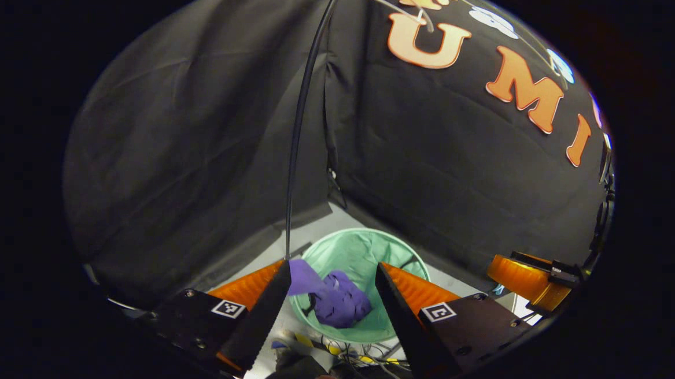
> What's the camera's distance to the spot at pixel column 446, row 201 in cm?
The spot at pixel column 446, row 201 is at a depth of 74 centimetres.
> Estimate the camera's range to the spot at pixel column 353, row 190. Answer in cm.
The depth of the spot at pixel column 353, row 190 is 99 centimetres.
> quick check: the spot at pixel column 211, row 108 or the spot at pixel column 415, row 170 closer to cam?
Depth-wise, of the spot at pixel column 211, row 108 and the spot at pixel column 415, row 170, the nearer is the spot at pixel column 211, row 108.
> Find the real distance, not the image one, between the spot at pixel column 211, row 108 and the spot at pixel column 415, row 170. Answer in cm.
The straight-line distance between the spot at pixel column 211, row 108 and the spot at pixel column 415, row 170 is 80 centimetres.
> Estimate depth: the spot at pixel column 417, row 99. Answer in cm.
The image puts the spot at pixel column 417, row 99 at a depth of 61 centimetres.
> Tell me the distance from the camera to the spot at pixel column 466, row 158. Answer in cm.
In this image, the depth of the spot at pixel column 466, row 158 is roughly 61 centimetres.
